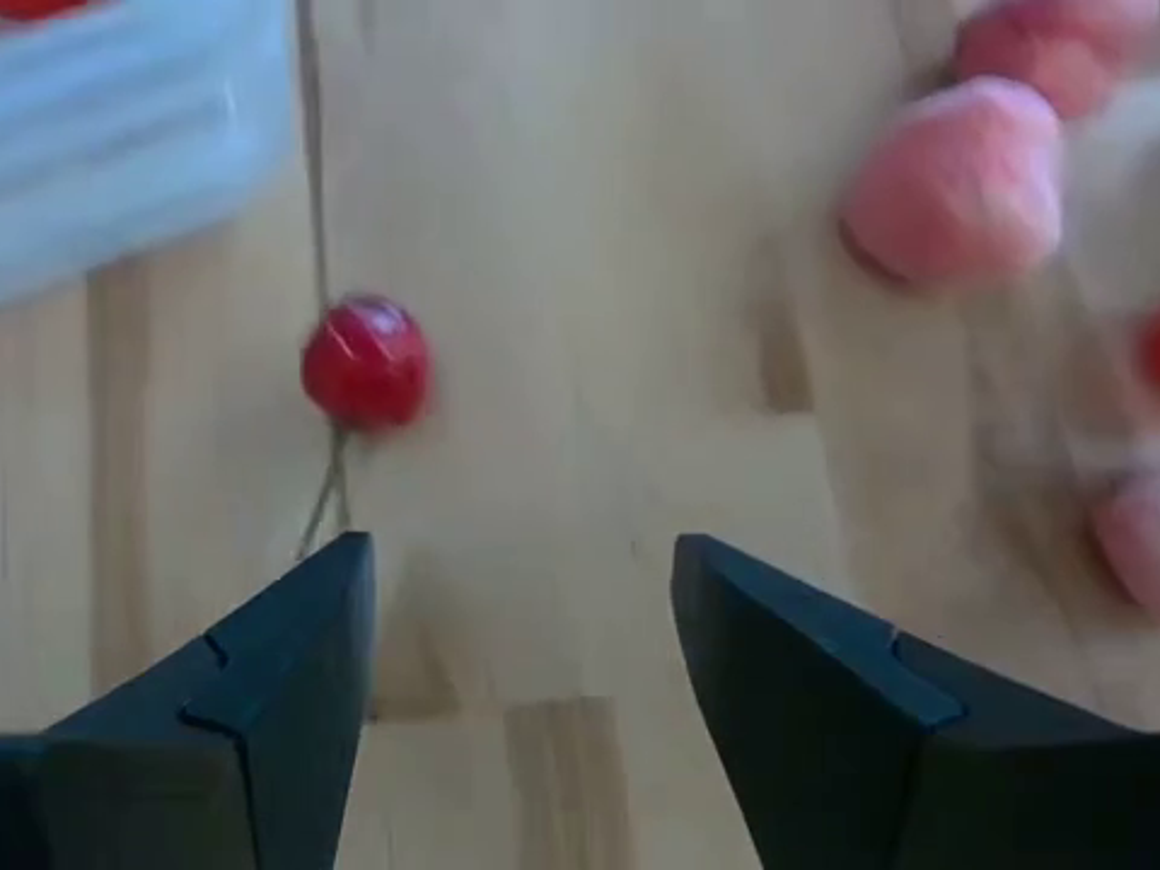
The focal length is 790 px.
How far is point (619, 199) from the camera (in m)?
0.15
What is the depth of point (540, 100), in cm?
15.6
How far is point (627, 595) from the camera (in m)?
0.14
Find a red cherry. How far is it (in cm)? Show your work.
Position in the image: (368, 351)
Edges: (367, 296), (367, 428)
Span in pixels = 428 - 296 = 132 px
Actual span ≈ 2.1 cm
Distance = focal length · actual span / span in pixels = 790 · 2.1 / 132 = 12.6 cm
